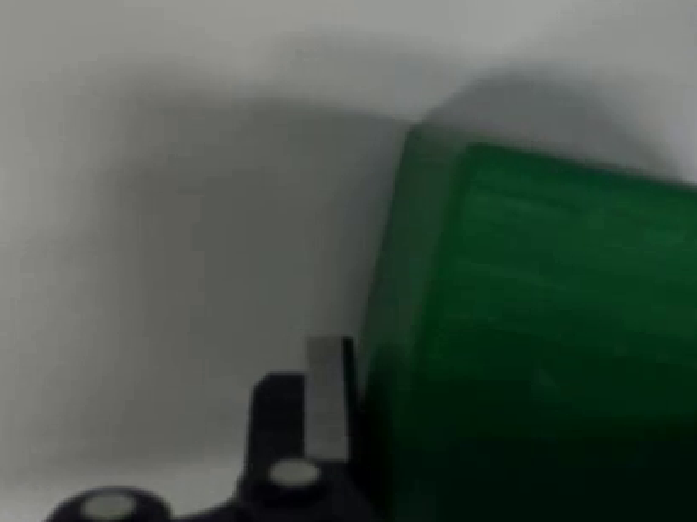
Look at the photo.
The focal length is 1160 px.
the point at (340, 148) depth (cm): 17.5
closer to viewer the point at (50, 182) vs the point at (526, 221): point at (526, 221)
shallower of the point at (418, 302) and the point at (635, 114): point at (418, 302)
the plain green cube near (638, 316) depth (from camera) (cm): 13.7
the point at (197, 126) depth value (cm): 17.1
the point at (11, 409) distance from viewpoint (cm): 17.2
